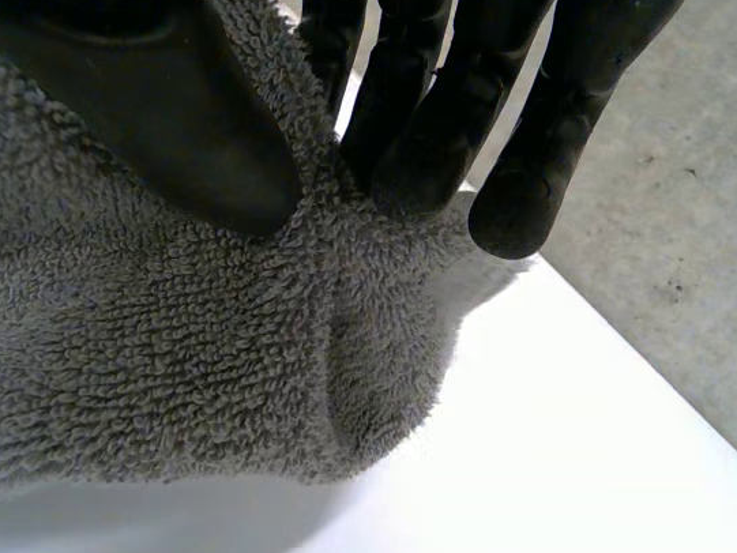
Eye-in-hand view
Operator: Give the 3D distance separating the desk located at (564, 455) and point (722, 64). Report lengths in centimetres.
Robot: Approx. 39.0 cm.
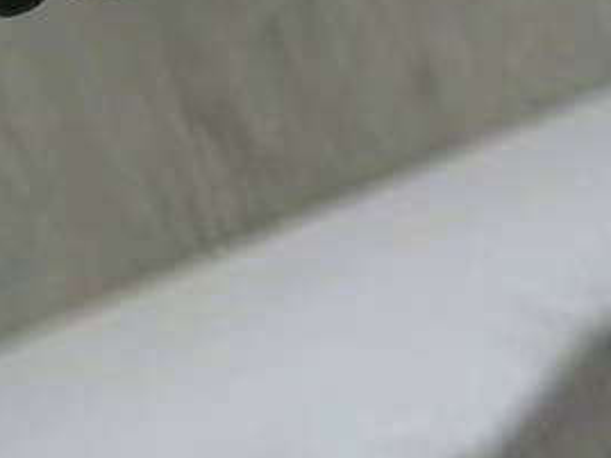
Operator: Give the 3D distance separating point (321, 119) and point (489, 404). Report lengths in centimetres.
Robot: Approx. 34.4 cm.
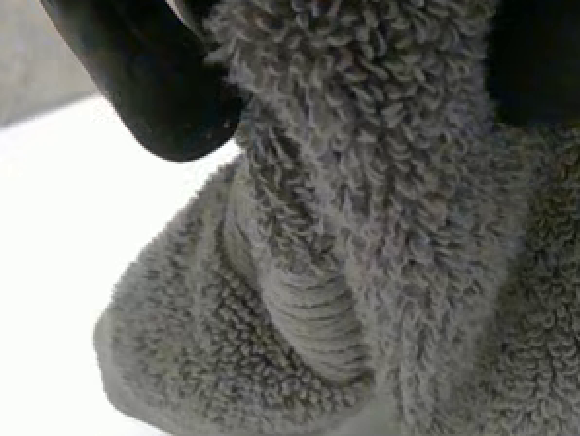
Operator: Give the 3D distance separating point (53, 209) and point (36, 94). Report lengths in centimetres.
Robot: Approx. 19.3 cm.
